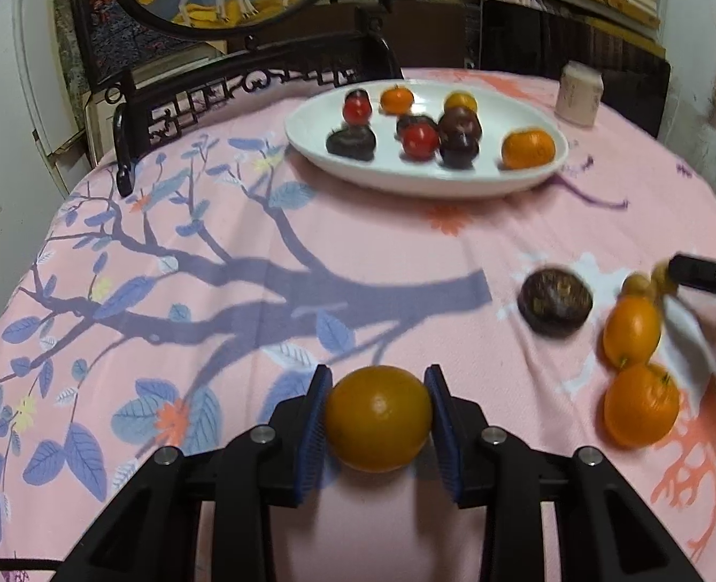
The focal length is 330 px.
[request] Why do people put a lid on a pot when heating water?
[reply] A lid keeps the heat in, so the water boils sooner.
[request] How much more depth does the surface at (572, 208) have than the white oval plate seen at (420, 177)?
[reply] approx. 3.4 cm
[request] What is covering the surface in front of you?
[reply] It's a pink cloth printed with branches, leaves and flowers.
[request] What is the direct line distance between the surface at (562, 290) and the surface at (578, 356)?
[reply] approx. 3.6 cm
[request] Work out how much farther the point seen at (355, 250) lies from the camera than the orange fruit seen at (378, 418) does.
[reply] approx. 10.0 cm
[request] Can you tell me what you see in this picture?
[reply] My gripper's two fingers are around a round orange fruit, with more fruit lying to the right and a pale oval dish of assorted fruit further back.
